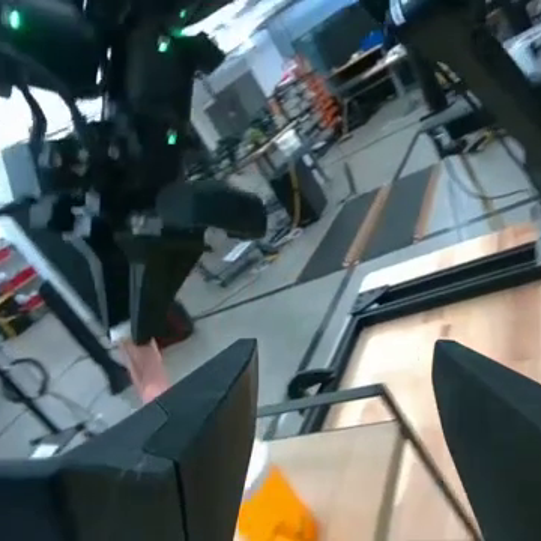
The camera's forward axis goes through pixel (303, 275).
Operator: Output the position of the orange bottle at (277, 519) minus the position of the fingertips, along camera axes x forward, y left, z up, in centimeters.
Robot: 16.4, 2.5, -11.9
